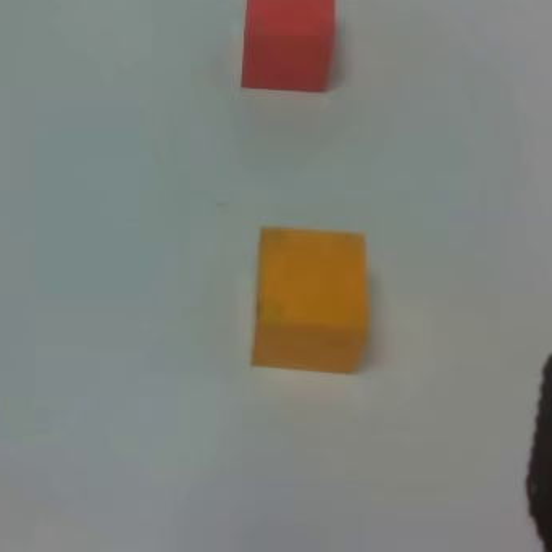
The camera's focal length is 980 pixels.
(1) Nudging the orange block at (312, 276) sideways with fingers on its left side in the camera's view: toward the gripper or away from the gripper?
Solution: Away from the gripper
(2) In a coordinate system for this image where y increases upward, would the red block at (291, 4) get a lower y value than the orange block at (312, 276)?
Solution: No
